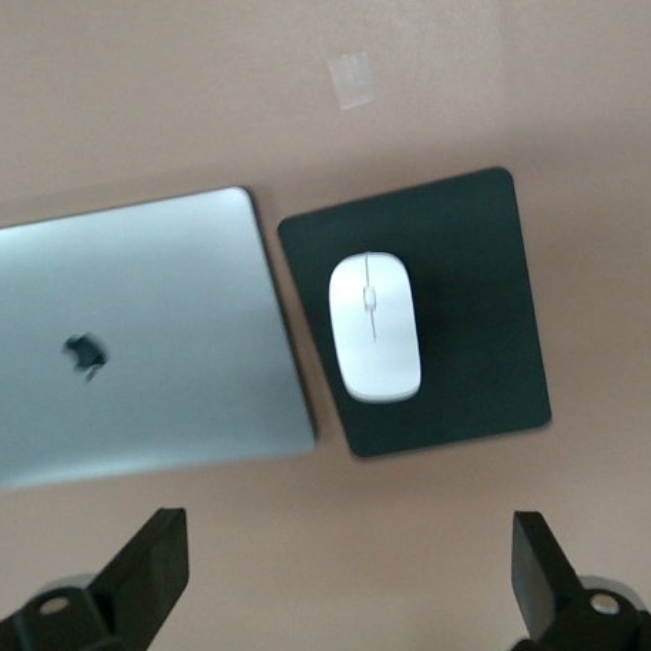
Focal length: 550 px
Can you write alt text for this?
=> Overhead view of a laptop and a computer mouse on a tan surface, seen from a robot gripper.
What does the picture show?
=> A closed silver laptop lies beside a white mouse on a dark mouse pad, with two black gripper fingers at the bottom edge.
From the fingertips, how would one move along the gripper's axes to arrive at the closed laptop seen at (x=111, y=338)? Give it in centimeters. Reply in plain English.
=> To bring the fingertips to the closed laptop seen at (x=111, y=338), the gripper must move 19.3 cm left, 2.4 cm up and 24.4 cm forward.
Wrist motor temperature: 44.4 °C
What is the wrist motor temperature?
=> 44.4 °C
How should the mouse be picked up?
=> Grip it gently by its two long sides and lift it straight up.
